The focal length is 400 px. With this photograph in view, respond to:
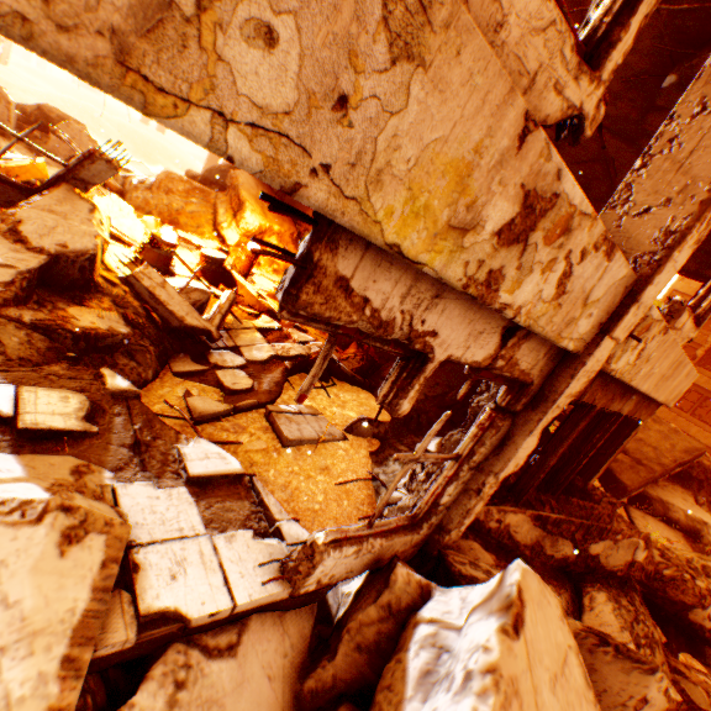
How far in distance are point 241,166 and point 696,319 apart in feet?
20.8

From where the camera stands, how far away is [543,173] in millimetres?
1718

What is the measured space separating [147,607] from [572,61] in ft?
11.0

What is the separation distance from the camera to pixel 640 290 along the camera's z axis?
2922 millimetres

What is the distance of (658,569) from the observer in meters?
4.70

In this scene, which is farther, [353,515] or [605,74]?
[353,515]

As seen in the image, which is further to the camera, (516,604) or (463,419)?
(463,419)

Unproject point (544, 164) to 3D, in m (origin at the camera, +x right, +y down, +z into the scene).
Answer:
(0.79, -0.80, 1.69)

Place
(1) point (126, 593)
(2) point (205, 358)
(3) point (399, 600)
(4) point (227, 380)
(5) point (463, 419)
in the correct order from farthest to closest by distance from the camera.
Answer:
(5) point (463, 419), (2) point (205, 358), (4) point (227, 380), (3) point (399, 600), (1) point (126, 593)

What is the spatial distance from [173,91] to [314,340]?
651 cm

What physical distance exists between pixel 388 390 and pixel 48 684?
2.04 meters

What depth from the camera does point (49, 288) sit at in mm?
4803

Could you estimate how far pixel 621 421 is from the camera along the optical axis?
6.32 m

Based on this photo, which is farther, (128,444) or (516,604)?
(128,444)

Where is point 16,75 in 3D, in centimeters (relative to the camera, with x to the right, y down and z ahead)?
(-4032, -3321, 4556)

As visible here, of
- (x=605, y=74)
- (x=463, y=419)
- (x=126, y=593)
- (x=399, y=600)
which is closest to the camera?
(x=605, y=74)

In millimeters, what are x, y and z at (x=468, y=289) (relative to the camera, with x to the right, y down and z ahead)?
(521, -308, 1859)

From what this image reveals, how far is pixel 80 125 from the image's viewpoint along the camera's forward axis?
13645 millimetres

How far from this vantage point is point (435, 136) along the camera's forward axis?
51.5 inches

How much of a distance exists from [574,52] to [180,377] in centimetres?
531

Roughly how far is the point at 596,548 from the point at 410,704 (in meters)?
3.32

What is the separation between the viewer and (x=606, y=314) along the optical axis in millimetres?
2981

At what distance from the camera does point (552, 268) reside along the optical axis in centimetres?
219
